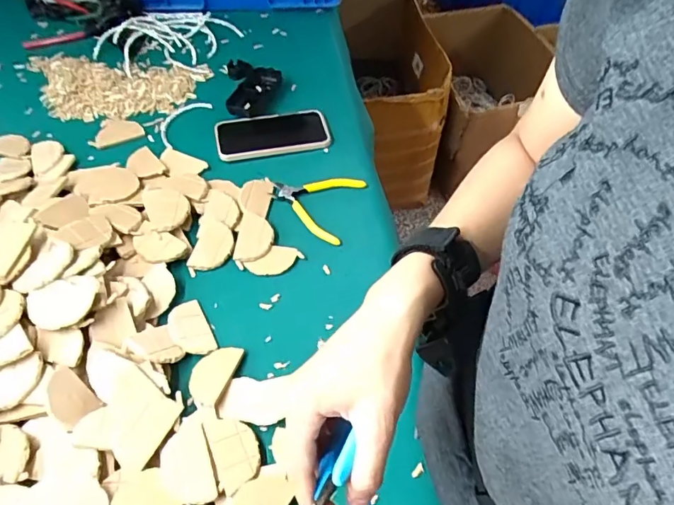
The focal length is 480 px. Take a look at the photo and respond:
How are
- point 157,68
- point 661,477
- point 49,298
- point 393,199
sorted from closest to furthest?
point 661,477 < point 49,298 < point 157,68 < point 393,199

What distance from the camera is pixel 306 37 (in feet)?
2.88

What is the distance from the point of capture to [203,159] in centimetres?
67.4

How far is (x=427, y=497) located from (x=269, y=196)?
399mm

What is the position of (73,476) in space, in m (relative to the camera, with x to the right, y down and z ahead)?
(-0.230, 0.196, 0.416)

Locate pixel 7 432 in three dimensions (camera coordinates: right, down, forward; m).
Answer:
(-0.296, 0.162, 0.427)

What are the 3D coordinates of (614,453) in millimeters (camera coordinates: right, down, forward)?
(103, 75, 177)

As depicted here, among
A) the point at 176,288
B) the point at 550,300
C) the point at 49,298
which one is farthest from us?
the point at 176,288

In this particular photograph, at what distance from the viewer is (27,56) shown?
0.80m

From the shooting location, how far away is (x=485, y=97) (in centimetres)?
164.9

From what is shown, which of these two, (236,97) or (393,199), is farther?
(393,199)

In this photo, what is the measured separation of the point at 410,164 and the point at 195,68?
70.9 centimetres

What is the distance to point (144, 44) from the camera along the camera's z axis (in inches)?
32.19

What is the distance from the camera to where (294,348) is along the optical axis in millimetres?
531

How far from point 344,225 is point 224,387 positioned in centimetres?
25.0

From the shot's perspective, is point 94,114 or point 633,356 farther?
point 94,114

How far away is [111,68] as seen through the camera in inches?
31.46

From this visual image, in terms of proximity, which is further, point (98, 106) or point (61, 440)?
point (98, 106)

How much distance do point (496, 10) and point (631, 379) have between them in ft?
5.29

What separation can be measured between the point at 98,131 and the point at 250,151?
240mm

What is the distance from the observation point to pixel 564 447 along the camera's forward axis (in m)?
0.22

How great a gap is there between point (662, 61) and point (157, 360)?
0.47 meters

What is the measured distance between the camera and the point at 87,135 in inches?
27.76
